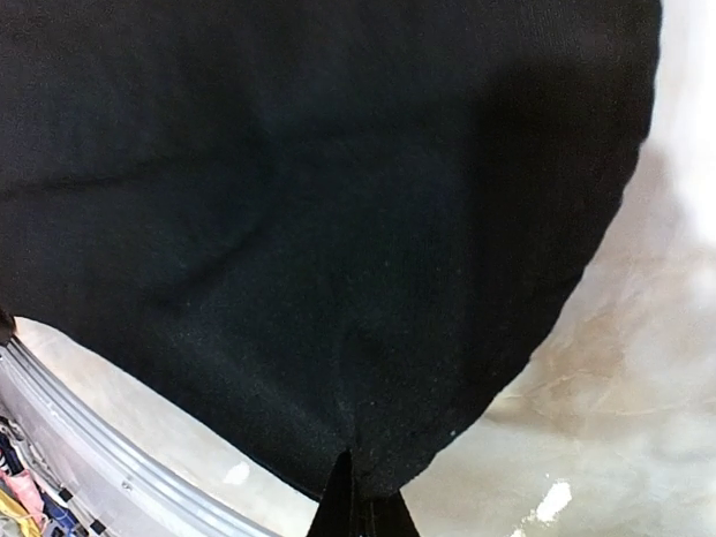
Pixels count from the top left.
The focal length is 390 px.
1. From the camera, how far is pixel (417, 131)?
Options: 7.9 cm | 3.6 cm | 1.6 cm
7.9 cm
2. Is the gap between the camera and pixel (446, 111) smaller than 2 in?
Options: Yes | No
No
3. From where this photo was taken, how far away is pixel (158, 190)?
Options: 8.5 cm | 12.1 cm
12.1 cm
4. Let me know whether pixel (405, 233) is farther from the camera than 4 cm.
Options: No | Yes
Yes
